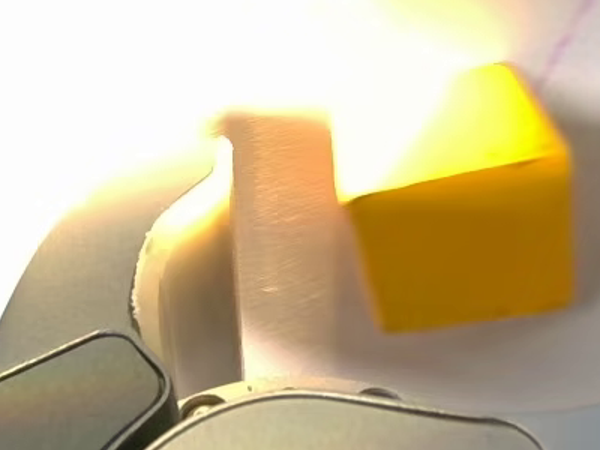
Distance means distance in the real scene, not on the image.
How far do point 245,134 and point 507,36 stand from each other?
6.3cm

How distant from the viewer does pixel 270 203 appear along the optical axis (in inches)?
6.30

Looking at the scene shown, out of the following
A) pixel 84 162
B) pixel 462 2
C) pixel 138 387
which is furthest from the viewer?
pixel 84 162

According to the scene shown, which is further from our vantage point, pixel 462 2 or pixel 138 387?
pixel 462 2

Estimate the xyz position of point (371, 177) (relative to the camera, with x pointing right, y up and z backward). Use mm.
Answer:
(13, 9, -113)

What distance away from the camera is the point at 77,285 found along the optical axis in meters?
0.08

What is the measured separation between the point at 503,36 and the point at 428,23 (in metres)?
0.02

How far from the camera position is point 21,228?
6.70 inches

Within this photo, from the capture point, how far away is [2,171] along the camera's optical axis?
0.16 metres

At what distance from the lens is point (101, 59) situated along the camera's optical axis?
0.446ft

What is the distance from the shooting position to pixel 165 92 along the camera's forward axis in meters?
0.14

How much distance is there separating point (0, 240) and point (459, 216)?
0.14m

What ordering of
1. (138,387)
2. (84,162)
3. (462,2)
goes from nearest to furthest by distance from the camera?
(138,387)
(462,2)
(84,162)

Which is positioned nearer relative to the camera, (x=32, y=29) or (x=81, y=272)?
(x=81, y=272)

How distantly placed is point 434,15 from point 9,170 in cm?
11.8

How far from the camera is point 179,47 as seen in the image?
5.26 inches

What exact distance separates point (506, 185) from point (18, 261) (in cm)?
14.5

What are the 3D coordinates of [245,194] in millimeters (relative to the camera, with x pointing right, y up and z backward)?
(-15, 8, -158)

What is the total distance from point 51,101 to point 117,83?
0.063 ft

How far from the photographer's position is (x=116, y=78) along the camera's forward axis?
0.14 metres

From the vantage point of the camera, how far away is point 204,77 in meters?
0.14

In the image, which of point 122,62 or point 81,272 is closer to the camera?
point 81,272

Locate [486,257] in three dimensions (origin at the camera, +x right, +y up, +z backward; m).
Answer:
(0.035, -0.006, -0.117)
